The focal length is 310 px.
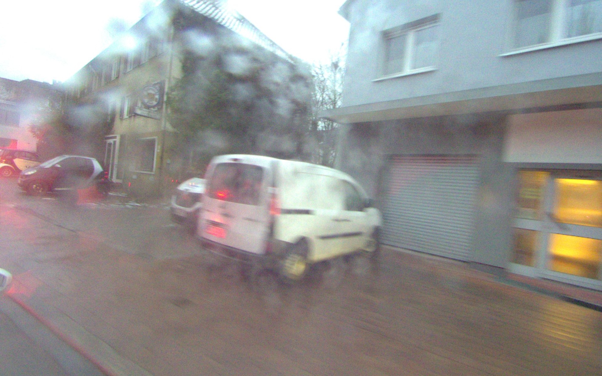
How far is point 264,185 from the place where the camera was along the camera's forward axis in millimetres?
4134

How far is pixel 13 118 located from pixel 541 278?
43.9 m

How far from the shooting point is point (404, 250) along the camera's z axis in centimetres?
769

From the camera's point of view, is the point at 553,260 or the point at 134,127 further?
the point at 134,127

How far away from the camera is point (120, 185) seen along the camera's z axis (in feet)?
53.8

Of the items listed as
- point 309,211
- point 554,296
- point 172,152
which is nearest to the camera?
point 309,211

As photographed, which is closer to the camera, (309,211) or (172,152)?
(309,211)

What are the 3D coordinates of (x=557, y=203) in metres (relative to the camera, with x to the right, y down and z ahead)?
(4.69, 0.12, 5.69)

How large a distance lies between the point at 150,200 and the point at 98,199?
1.81 meters

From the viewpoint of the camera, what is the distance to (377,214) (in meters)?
6.63

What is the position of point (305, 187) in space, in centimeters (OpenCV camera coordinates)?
(5, -12, 457)

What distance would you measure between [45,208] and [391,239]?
31.5ft

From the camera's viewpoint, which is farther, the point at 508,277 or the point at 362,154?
the point at 362,154

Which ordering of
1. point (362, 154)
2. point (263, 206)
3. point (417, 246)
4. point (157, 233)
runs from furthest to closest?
1. point (362, 154)
2. point (417, 246)
3. point (157, 233)
4. point (263, 206)

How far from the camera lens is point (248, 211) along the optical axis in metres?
4.28

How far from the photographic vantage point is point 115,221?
8.03 m

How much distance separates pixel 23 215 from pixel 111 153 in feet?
38.5

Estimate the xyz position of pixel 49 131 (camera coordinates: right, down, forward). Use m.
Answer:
(-13.21, -3.26, 16.18)

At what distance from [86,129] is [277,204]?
1724 cm

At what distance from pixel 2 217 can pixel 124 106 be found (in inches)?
468

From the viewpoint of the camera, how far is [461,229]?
6.94 meters

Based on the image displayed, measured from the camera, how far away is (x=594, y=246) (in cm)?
535

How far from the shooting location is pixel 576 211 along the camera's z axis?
217 inches
